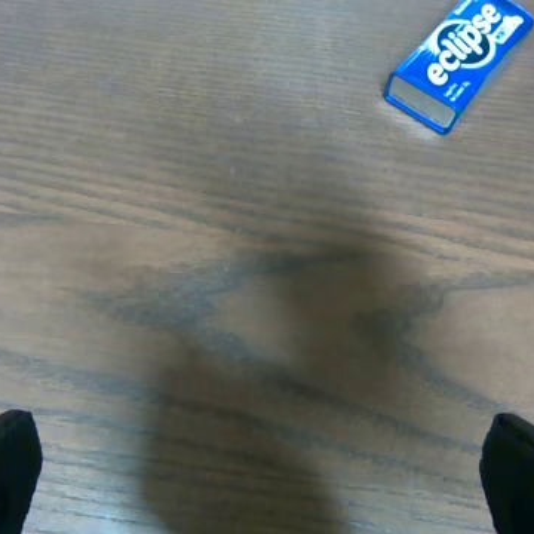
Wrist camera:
How much do I need to move up or down, in my own frame, to center the gripper on the blue Eclipse gum pack near [433, 86]?
A: down by 50 mm B: up by 50 mm
=> B
How far does the hand need to go straight ahead to be even with the blue Eclipse gum pack near [433, 86]?
A: 50 mm B: 92 mm C: 314 mm D: 170 mm
=> D
left or right for the blue Eclipse gum pack near [433, 86]
A: right B: left
=> A
